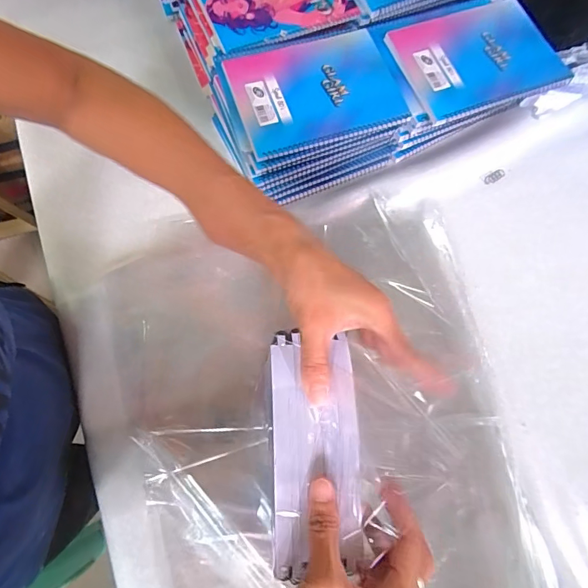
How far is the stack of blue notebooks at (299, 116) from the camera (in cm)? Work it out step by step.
Edges: (225, 146), (394, 68)
Physical span ≈ 24.5 cm
Span in pixels = √((394 - 225)² + (146 - 68)²) = 186 px
Focal length ≈ 420 px
Depth = focal length · physical span / span in pixels = 420 · 24.5 / 186 = 55.3 cm
